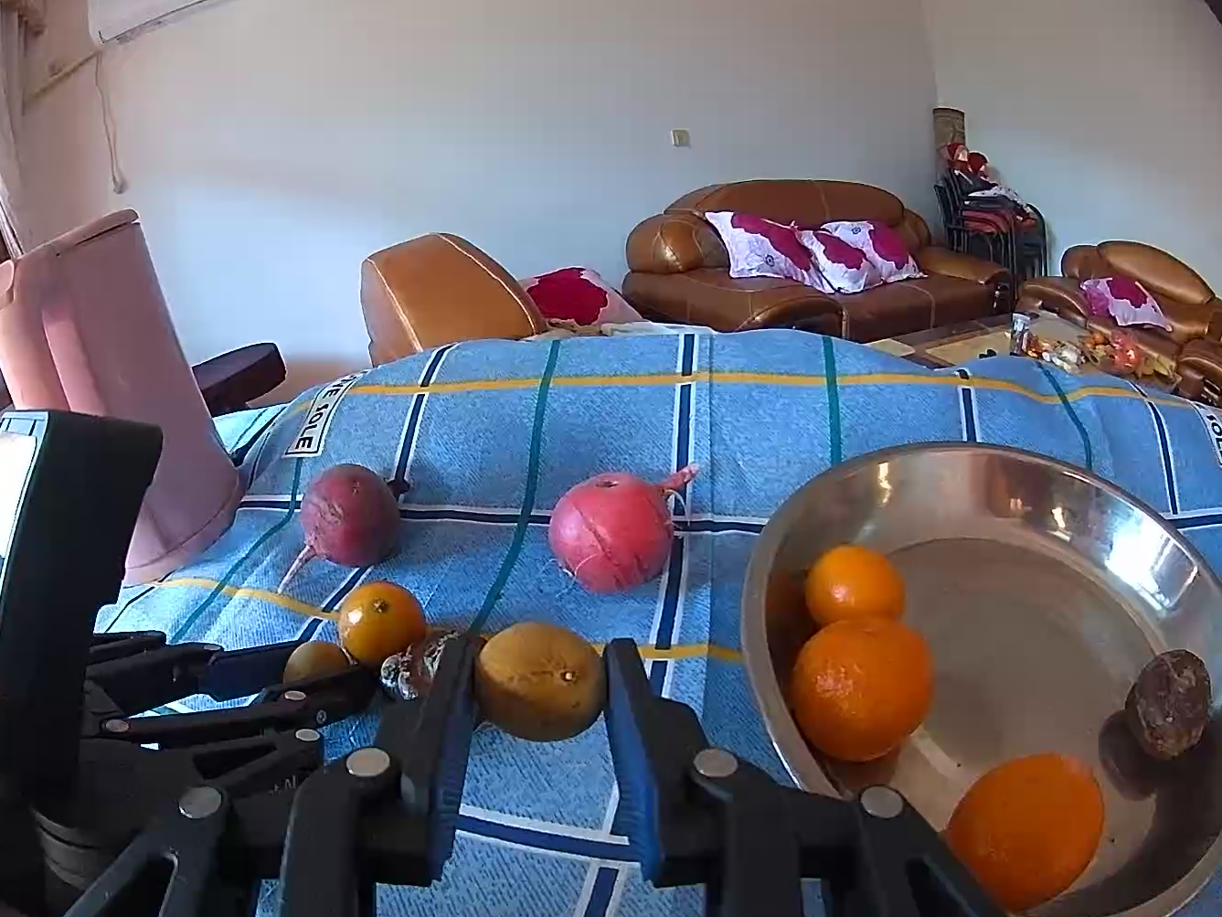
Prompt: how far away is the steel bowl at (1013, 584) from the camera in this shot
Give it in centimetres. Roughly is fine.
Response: 18 cm

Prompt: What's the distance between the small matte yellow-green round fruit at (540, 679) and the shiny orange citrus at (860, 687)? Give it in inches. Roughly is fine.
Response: 4 in

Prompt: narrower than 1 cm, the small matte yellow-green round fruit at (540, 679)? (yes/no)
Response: No

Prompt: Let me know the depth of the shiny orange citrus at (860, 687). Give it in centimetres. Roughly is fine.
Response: 13 cm

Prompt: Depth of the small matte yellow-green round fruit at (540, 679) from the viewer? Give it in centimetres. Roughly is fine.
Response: 11 cm

